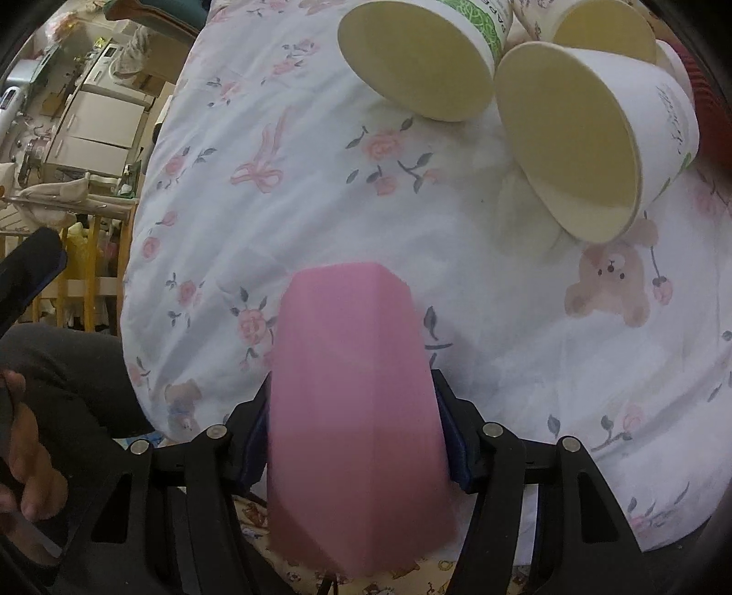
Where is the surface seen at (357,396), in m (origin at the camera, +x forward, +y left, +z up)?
(0.074, -0.001, -0.025)

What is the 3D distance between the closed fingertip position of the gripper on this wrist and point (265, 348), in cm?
5.4

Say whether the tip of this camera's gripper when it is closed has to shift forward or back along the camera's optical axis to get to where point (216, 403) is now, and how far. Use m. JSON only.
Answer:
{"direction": "forward", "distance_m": 0.027}

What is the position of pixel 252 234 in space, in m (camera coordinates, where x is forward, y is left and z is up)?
(0.156, 0.061, 0.042)

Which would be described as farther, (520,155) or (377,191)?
(377,191)

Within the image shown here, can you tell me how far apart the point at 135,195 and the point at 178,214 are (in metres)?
1.957

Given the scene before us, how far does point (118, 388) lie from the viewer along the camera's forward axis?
8.34 inches

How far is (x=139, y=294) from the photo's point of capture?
18.7 cm

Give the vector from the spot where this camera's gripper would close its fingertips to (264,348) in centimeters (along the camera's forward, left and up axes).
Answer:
(1.6, 5.0, 1.3)

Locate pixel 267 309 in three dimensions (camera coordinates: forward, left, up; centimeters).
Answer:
(14.8, 4.8, -0.2)

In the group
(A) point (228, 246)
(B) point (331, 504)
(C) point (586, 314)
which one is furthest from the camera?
(A) point (228, 246)

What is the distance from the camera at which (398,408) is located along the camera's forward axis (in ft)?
0.247

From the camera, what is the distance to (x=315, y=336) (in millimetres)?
81

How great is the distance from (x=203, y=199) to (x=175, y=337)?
0.334ft

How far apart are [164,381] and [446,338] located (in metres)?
0.202

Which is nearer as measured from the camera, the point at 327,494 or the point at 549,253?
the point at 327,494

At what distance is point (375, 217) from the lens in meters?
0.128

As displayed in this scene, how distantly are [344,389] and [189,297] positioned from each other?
0.152 meters

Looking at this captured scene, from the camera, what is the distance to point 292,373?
0.081m

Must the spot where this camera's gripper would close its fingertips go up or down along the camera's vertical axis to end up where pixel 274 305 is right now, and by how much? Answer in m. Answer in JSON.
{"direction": "up", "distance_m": 0.036}

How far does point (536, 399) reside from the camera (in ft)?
0.294

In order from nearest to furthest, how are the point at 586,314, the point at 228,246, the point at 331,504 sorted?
1. the point at 331,504
2. the point at 586,314
3. the point at 228,246

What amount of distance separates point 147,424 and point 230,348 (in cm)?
22.5

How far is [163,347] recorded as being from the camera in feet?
0.589

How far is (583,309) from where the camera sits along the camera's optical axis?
84 millimetres

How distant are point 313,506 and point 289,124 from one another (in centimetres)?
19.5

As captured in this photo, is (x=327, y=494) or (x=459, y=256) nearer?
(x=327, y=494)
